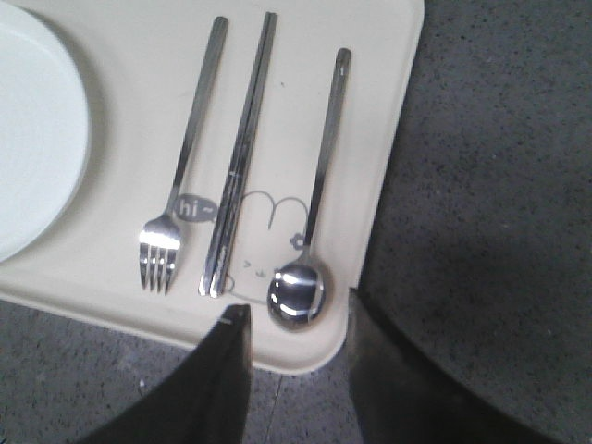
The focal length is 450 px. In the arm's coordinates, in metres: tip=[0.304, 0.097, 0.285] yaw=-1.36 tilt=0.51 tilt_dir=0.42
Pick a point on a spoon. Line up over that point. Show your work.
Spoon: pixel (297, 295)
Spot straight below the gripper: (334, 299)
Offset right in the image ≈ -0.022 m
Offset up in the image ≈ 0.003 m
Image right, in the arm's axes = (cos(yaw), sin(yaw)) = (cos(-1.36), sin(-1.36)) = (0.209, -0.978)
Image up, in the arm's axes = (-sin(yaw), cos(yaw)) = (0.978, 0.209)
Move = offset right × image right + offset up × image up = -0.022 × (0.209, -0.978) + 0.003 × (0.978, 0.209) = (-0.002, 0.022) m
Goal = tip + move = (0.304, 0.097) + (-0.002, 0.022) = (0.302, 0.119) m
Length of the move = √((-0.002)² + 0.022²) = 0.022 m
Lined up before the move (within 0.02 m)? 0.022 ≥ 0.02, so no
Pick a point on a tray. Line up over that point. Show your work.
Tray: pixel (136, 51)
Spot straight below the gripper: (334, 299)
Offset right in the image ≈ -0.127 m
Offset up in the image ≈ 0.167 m
Image right, in the arm's axes = (cos(yaw), sin(yaw)) = (cos(-1.36), sin(-1.36)) = (0.209, -0.978)
Image up, in the arm's axes = (-sin(yaw), cos(yaw)) = (0.978, 0.209)
Move = offset right × image right + offset up × image up = -0.127 × (0.209, -0.978) + 0.167 × (0.978, 0.209) = (0.137, 0.159) m
Goal = tip + move = (0.304, 0.097) + (0.137, 0.159) = (0.441, 0.256) m
Length of the move = √(0.137² + 0.159²) = 0.210 m
Lined up before the move (within 0.02 m)? 0.210 ≥ 0.02, so no
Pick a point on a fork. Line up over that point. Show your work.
Fork: pixel (161, 233)
Spot straight below the gripper: (334, 299)
Offset right in the image ≈ -0.108 m
Offset up in the image ≈ 0.044 m
Image right, in the arm's axes = (cos(yaw), sin(yaw)) = (cos(-1.36), sin(-1.36)) = (0.209, -0.978)
Image up, in the arm's axes = (-sin(yaw), cos(yaw)) = (0.978, 0.209)
Move = offset right × image right + offset up × image up = -0.108 × (0.209, -0.978) + 0.044 × (0.978, 0.209) = (0.020, 0.115) m
Goal = tip + move = (0.304, 0.097) + (0.020, 0.115) = (0.324, 0.212) m
Length of the move = √(0.020² + 0.115²) = 0.117 m
Lined up before the move (within 0.02 m)? 0.117 ≥ 0.02, so no
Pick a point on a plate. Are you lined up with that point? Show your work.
Plate: pixel (43, 110)
Spot straight below the gripper: (334, 299)
Offset right in the image ≈ -0.189 m
Offset up in the image ≈ 0.127 m
Image right, in the arm's axes = (cos(yaw), sin(yaw)) = (cos(-1.36), sin(-1.36)) = (0.209, -0.978)
Image up, in the arm's axes = (-sin(yaw), cos(yaw)) = (0.978, 0.209)
Move = offset right × image right + offset up × image up = -0.189 × (0.209, -0.978) + 0.127 × (0.978, 0.209) = (0.085, 0.211) m
Goal = tip + move = (0.304, 0.097) + (0.085, 0.211) = (0.389, 0.308) m
Length of the move = √(0.085² + 0.211²) = 0.227 m
Lined up (within 0.02 m)? 0.227 ≥ 0.02, so no
